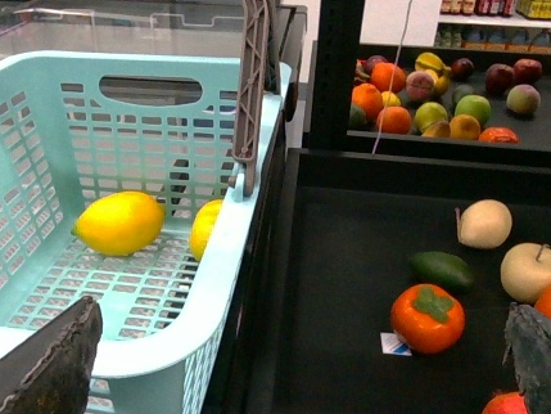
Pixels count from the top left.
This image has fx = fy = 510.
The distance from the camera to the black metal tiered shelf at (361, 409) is fifty-seven centimetres.
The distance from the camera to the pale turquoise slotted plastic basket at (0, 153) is forty-six centimetres.
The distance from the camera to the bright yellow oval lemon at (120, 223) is forty-nine centimetres.
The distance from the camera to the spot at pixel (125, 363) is eighteen centimetres.
